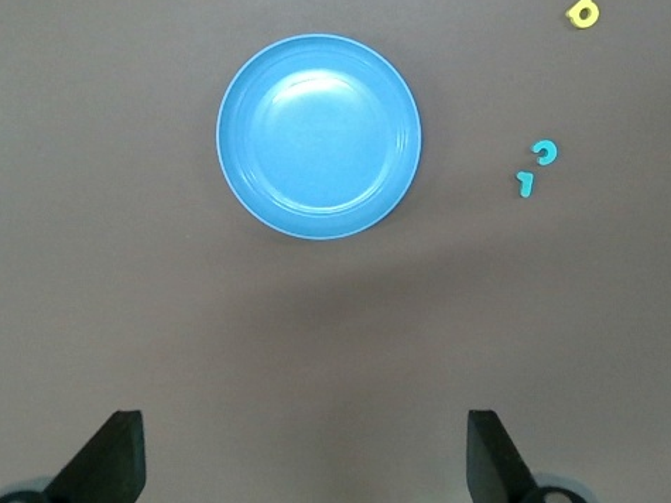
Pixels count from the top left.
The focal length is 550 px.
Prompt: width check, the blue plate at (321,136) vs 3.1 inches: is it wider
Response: Yep

